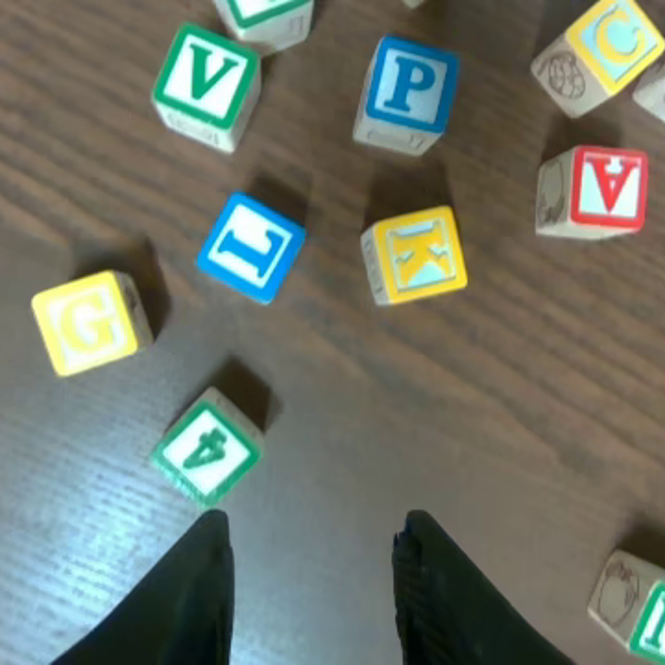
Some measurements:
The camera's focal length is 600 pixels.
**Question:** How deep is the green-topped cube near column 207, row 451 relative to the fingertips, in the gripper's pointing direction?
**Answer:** The forward distance from the fingertips along the gripper's axis to the green-topped cube near column 207, row 451 is 103 mm.

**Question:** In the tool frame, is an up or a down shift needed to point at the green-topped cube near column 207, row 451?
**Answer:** For pointing at the green-topped cube near column 207, row 451, the required vertical shift in the end effector's frame is down.

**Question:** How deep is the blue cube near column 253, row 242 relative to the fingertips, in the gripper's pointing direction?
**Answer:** The forward distance from the fingertips along the gripper's axis to the blue cube near column 253, row 242 is 134 mm.

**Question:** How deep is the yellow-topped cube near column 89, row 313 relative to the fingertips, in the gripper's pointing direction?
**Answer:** The forward distance from the fingertips along the gripper's axis to the yellow-topped cube near column 89, row 313 is 120 mm.

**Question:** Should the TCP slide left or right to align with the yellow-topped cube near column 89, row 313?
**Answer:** Compared with the jaws, the yellow-topped cube near column 89, row 313 is off to the left.

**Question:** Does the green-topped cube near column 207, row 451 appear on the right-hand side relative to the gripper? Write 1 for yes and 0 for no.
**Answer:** 0

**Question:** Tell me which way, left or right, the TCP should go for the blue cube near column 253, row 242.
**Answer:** Relative to my fingers, the blue cube near column 253, row 242 is on my left.

